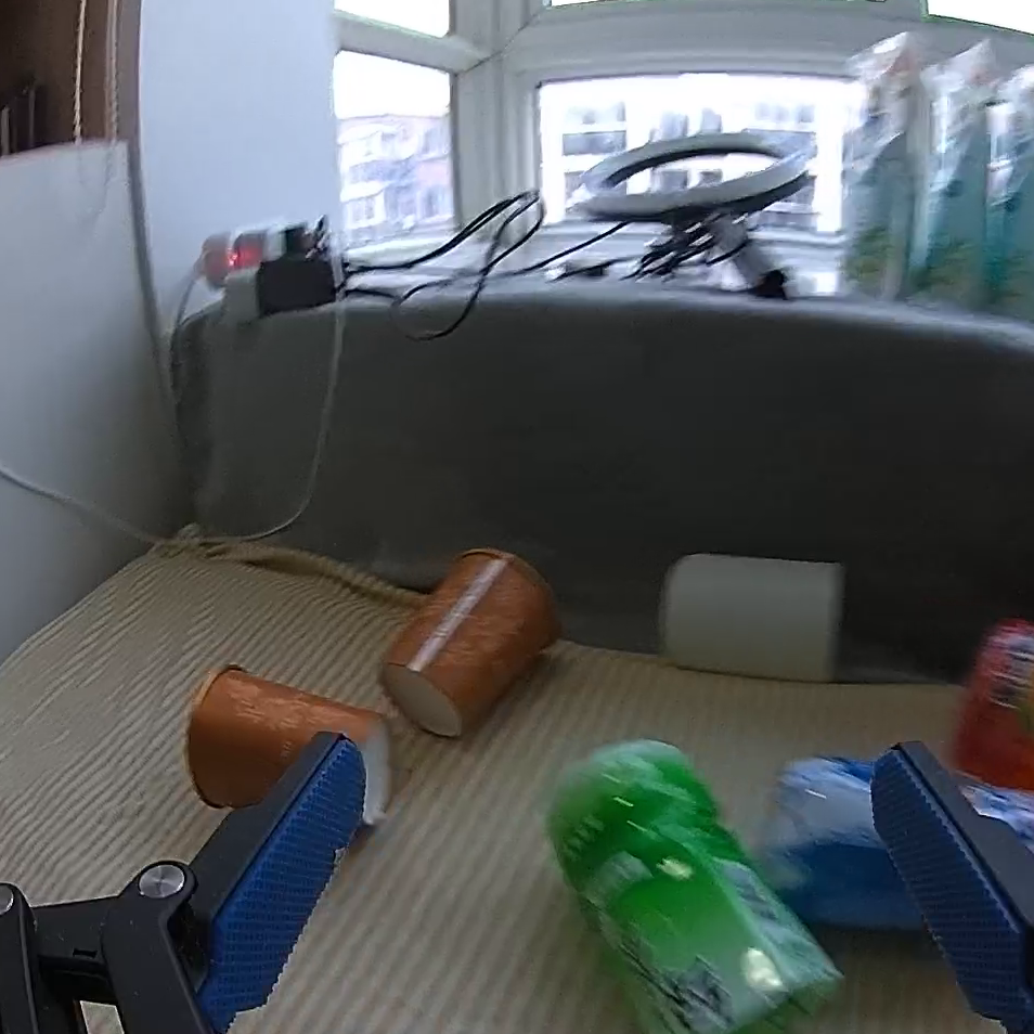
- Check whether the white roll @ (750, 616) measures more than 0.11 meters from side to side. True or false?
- false
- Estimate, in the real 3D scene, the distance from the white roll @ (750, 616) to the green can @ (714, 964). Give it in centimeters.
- about 22.1 centimeters
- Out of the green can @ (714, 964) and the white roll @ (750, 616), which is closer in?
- the green can
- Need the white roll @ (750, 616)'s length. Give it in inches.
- about 4.0 inches
